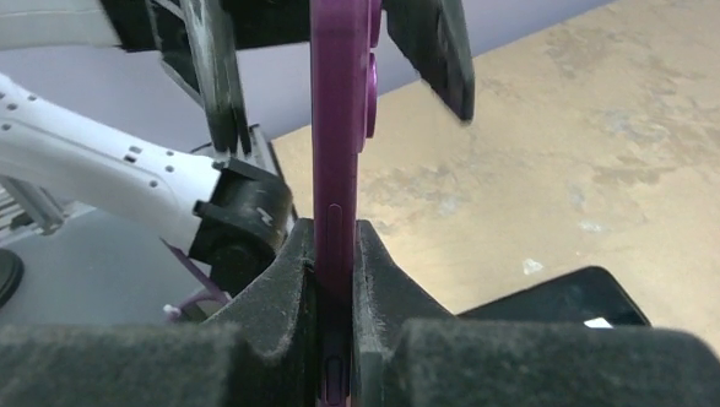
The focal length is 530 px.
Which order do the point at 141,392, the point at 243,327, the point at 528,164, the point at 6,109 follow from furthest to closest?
the point at 528,164 > the point at 6,109 > the point at 243,327 > the point at 141,392

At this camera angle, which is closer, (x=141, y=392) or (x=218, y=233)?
(x=141, y=392)

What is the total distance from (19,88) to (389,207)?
0.355 meters

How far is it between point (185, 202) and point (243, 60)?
318 mm

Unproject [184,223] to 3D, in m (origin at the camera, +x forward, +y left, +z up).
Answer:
(0.401, 0.133, -0.015)

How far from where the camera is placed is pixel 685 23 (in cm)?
67.1

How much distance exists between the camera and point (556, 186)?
1.764 feet

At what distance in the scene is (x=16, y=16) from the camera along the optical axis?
289mm

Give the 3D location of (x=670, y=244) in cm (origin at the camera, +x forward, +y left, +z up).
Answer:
(46.3, -26.4, -3.5)

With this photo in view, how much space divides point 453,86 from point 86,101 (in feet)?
2.041

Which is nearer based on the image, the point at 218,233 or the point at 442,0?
the point at 442,0

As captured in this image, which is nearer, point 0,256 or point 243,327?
point 243,327

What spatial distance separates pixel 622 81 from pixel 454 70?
1.910ft

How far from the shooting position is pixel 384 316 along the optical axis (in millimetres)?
82

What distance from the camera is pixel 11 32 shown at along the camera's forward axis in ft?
0.979

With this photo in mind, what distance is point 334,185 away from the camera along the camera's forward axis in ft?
0.310

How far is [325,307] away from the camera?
8.9 cm

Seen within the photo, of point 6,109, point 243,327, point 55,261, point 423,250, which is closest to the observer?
point 243,327

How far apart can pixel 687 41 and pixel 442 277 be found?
0.444 meters

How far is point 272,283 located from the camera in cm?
9.7

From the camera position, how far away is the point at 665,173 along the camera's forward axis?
0.516 m

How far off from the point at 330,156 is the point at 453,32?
0.056 meters

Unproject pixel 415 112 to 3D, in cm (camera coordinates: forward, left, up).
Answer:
(67.8, -7.0, 11.7)
